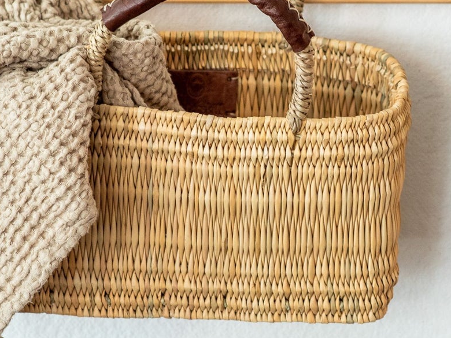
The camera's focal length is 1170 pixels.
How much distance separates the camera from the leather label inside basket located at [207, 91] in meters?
Approx. 0.895 m.

